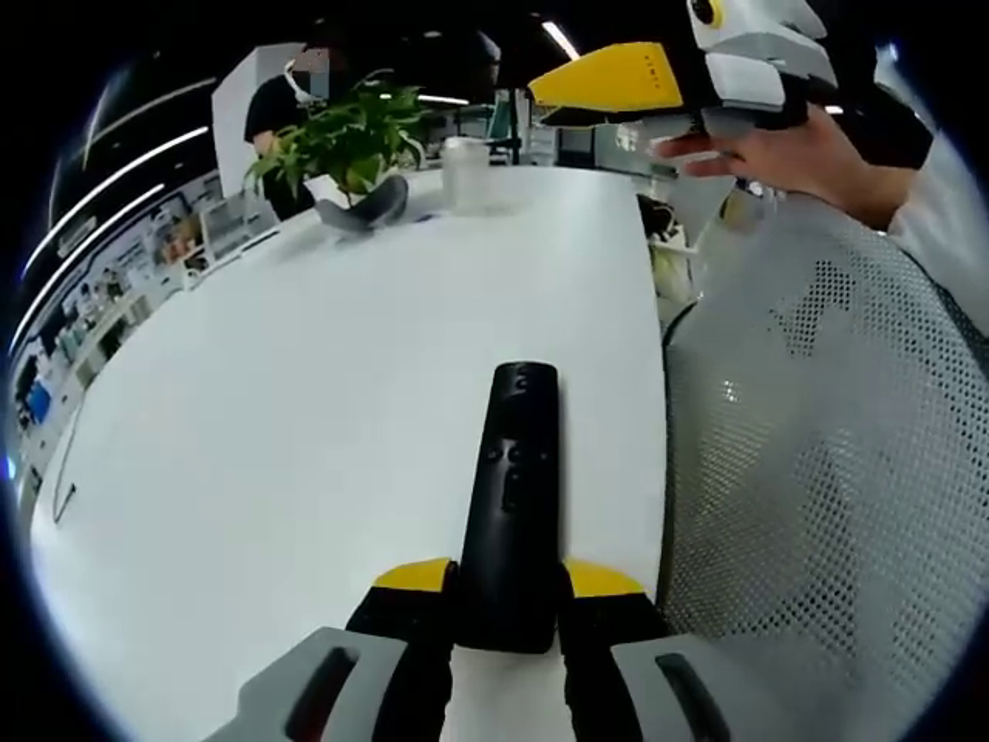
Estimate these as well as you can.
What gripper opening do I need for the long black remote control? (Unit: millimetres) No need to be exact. Around 35 millimeters.
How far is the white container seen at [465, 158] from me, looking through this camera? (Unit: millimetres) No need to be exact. Around 416 millimeters.
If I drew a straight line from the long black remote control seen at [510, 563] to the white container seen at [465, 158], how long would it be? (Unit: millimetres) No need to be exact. Around 546 millimeters.
